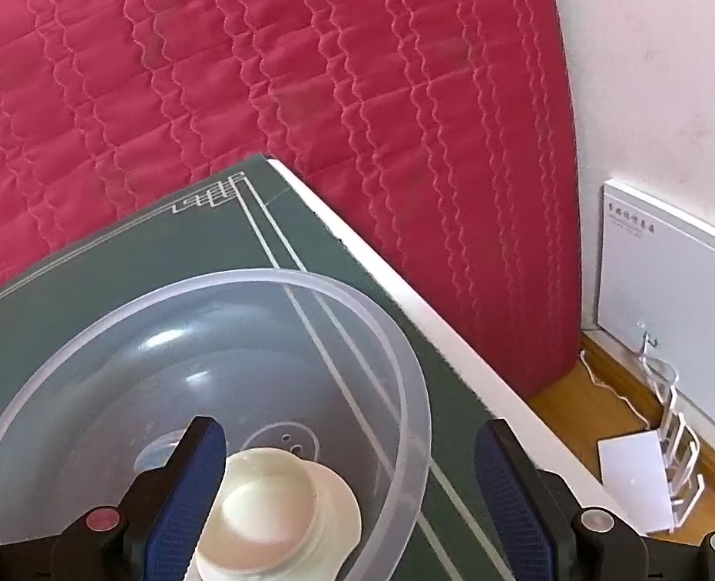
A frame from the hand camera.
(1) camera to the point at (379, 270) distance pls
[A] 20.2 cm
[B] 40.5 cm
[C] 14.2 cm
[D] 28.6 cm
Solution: D
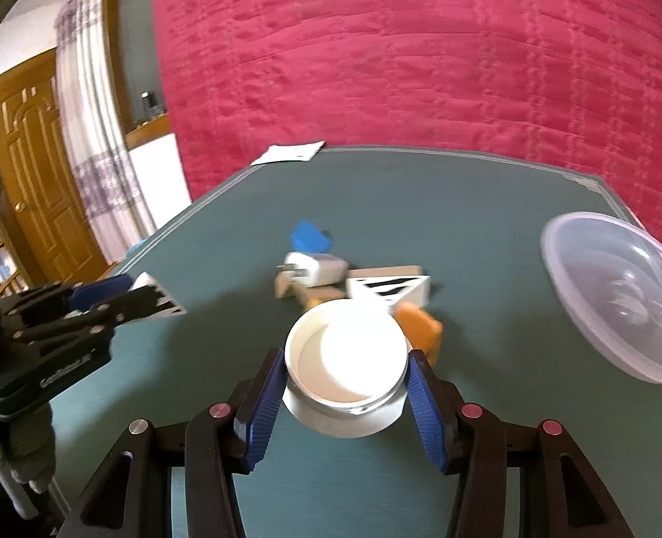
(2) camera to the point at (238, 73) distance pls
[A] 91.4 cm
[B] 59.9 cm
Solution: B
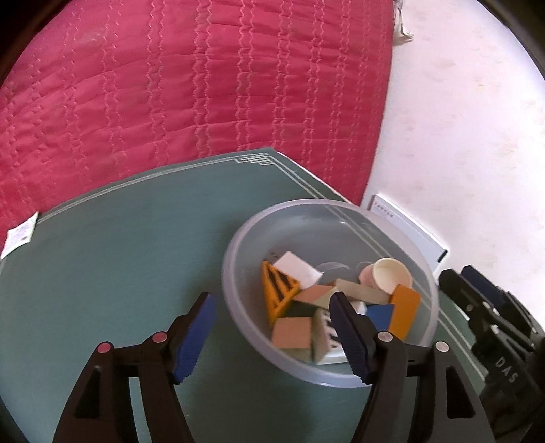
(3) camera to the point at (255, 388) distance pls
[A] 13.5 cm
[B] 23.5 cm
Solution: A
